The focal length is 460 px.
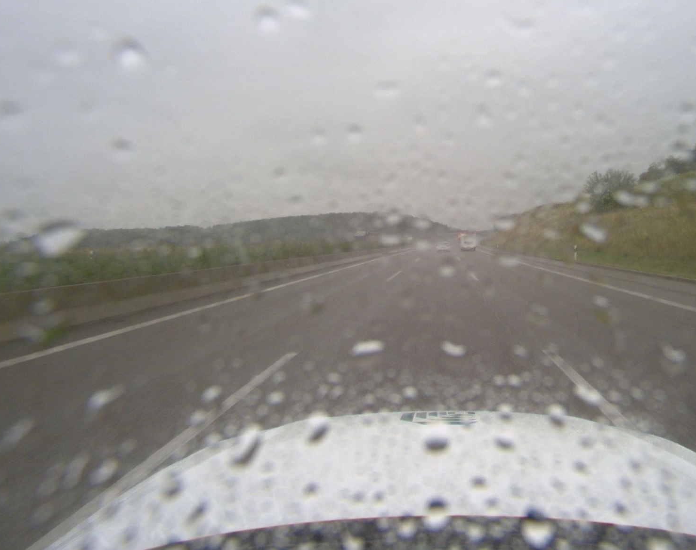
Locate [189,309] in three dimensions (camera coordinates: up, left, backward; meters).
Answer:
(-0.76, 3.58, -11.78)

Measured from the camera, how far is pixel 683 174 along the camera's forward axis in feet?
156

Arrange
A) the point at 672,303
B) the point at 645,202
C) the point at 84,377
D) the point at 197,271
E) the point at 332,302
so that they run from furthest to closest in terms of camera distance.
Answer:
the point at 645,202
the point at 197,271
the point at 332,302
the point at 672,303
the point at 84,377

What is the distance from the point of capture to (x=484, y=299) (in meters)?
11.6

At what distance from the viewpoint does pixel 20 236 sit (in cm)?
985

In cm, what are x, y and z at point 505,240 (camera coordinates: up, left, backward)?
(454, -2156, -5914)

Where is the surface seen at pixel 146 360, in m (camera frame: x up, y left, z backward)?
(-1.09, 2.57, -6.79)

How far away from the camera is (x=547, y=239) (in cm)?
5194

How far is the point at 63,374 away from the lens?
6.20 meters

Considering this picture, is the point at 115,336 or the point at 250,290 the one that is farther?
the point at 250,290

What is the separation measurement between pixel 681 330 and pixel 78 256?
12.4 m

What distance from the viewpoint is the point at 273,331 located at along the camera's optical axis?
27.7 ft

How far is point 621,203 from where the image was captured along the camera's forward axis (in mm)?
47174

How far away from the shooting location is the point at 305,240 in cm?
2695

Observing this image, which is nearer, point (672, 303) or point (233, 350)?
point (233, 350)

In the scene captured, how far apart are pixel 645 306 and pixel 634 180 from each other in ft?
156

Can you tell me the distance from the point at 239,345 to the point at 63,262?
5.92m

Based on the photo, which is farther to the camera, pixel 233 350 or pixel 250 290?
pixel 250 290

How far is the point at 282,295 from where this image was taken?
13.9 m

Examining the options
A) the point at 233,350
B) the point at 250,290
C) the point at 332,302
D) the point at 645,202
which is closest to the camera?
the point at 233,350

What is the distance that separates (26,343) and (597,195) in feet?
177

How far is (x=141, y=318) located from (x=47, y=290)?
1.73 meters

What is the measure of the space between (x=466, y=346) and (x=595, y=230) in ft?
127
